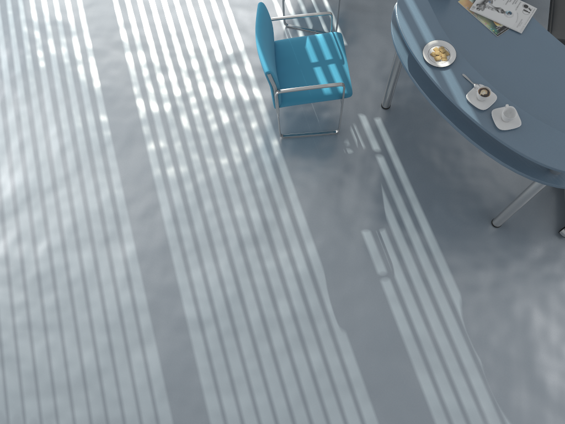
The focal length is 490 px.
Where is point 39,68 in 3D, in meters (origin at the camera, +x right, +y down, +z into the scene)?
(-1.78, -1.05, 3.57)

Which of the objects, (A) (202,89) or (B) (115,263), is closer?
(B) (115,263)

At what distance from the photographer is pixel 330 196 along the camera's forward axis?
10.2 feet

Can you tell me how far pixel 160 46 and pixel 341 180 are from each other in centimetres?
169

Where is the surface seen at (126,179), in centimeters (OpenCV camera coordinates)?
(-103, -22, 323)

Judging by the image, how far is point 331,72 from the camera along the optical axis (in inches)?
117

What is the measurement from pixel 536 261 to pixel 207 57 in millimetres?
2573

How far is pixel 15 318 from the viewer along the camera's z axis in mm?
2928

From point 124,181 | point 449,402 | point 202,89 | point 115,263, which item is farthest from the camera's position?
point 202,89

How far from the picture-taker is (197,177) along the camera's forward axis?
10.5 feet

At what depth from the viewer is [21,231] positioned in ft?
10.3

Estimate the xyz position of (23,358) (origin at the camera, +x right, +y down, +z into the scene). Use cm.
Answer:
(-150, 85, 284)

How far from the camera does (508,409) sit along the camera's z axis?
2638 millimetres

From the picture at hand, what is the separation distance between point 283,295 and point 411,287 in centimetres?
76

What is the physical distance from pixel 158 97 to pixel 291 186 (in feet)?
3.82

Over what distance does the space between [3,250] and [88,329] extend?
2.57ft

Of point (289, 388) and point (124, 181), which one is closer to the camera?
point (289, 388)

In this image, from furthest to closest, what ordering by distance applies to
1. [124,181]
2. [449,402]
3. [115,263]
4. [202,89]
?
[202,89] > [124,181] > [115,263] > [449,402]

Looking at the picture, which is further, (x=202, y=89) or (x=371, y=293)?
(x=202, y=89)

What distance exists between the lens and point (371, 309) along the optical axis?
2857 mm

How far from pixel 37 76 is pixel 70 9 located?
2.05 ft

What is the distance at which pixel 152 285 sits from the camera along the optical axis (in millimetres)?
2964

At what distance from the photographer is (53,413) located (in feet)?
8.95
